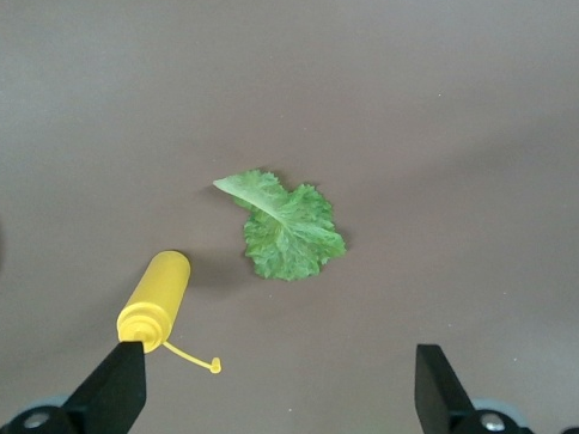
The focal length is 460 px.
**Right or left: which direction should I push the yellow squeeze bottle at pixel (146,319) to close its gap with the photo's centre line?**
Right

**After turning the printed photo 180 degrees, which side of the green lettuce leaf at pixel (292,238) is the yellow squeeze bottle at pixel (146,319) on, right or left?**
Right

